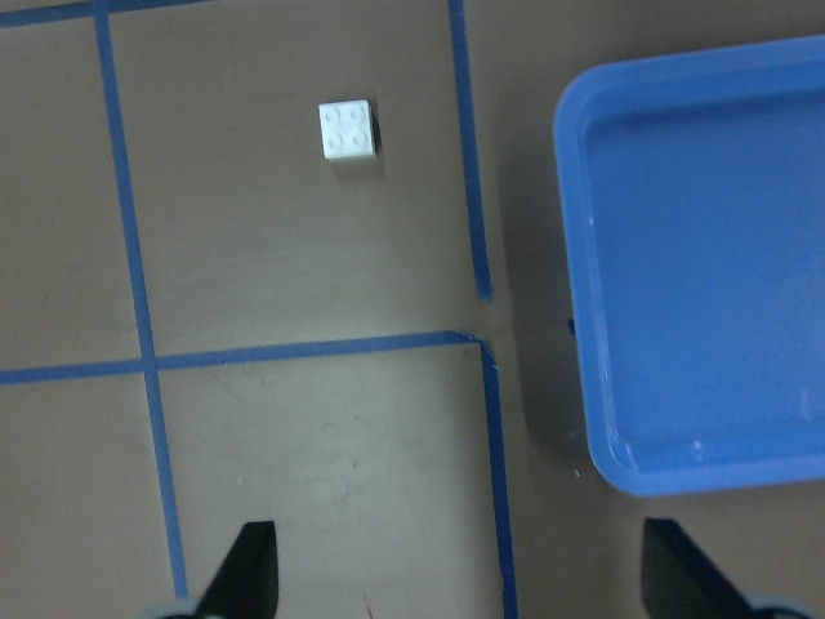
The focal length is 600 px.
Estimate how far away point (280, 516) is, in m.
0.437
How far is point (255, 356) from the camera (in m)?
0.425
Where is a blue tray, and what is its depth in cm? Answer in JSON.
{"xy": [691, 154], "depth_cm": 39.4}
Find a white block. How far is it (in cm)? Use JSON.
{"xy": [344, 119], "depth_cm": 39.1}
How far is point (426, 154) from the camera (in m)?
0.404
